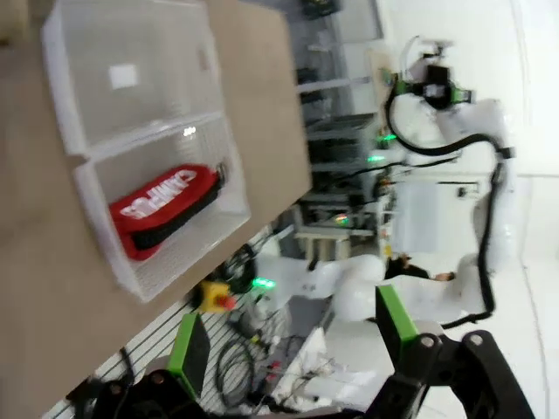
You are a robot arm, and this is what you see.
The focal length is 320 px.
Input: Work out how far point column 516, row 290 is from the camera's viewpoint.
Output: 2913mm
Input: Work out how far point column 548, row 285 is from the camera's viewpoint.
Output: 2717mm
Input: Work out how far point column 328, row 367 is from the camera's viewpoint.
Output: 1118mm
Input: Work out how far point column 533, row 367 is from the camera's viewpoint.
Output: 1942mm
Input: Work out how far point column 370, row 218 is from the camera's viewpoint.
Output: 2803mm
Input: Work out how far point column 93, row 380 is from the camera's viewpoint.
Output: 497mm
